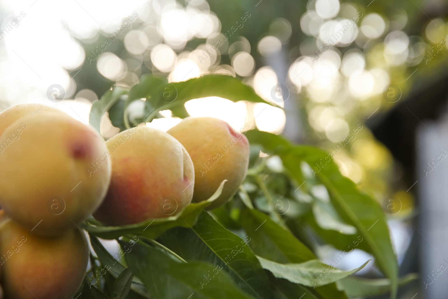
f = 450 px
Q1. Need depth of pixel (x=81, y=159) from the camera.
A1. 10.3 in.

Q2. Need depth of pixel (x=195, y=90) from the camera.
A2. 16.9 in.

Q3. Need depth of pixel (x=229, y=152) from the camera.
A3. 14.2 in.

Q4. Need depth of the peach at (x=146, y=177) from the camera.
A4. 11.8 in.

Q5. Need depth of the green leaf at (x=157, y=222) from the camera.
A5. 10.8 in.

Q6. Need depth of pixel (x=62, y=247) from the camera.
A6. 10.9 in.

